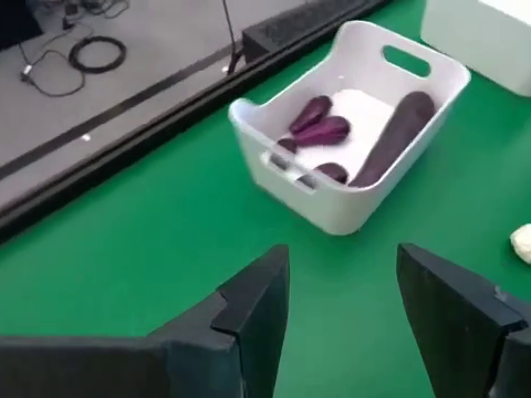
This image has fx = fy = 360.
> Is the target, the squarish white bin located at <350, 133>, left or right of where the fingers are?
right
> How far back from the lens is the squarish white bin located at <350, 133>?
38.8 centimeters
